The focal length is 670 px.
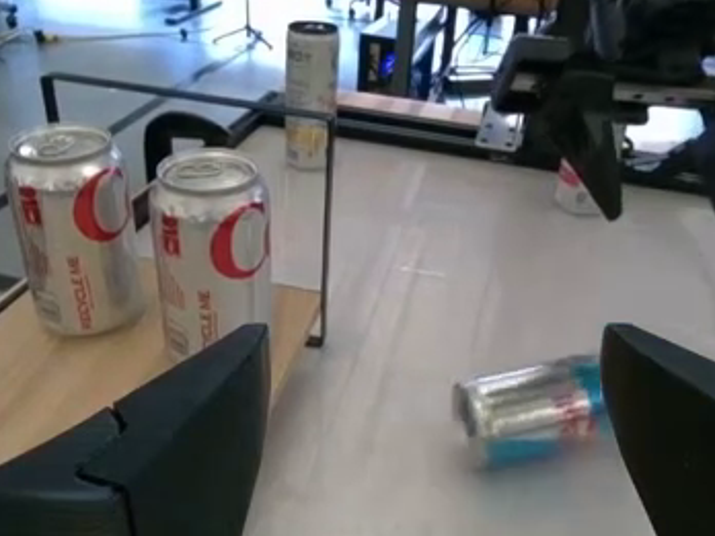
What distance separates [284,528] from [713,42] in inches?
13.80

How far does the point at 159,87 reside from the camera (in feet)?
10.243

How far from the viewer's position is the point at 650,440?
0.090 metres

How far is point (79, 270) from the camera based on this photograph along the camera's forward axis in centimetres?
39.1

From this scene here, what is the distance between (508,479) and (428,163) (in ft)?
1.571

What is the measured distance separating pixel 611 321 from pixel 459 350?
5.59 inches

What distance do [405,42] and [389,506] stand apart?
1.820m

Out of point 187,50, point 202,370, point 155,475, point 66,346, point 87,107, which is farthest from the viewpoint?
point 187,50

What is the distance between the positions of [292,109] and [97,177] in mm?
332

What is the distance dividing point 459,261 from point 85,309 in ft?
1.099

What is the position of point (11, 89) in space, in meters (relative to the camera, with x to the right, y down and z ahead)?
(-1.588, -0.822, 3.052)

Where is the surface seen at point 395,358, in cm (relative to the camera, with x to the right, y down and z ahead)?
(2.8, 6.6, 49.3)

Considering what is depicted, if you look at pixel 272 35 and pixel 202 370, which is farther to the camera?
pixel 272 35

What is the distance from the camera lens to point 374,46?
8.393 feet

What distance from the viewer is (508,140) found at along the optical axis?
81.2 centimetres

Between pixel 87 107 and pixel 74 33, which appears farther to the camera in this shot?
pixel 74 33

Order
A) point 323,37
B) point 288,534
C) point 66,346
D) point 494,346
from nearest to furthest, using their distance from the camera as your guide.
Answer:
1. point 288,534
2. point 66,346
3. point 494,346
4. point 323,37

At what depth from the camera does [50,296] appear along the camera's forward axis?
0.399 m

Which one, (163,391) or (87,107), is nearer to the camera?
(163,391)

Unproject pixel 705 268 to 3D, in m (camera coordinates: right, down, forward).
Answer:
(0.338, 0.000, 0.634)

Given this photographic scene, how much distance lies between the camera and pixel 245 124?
2.705 ft

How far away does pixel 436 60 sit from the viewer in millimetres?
2956

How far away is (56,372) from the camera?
15.36 inches
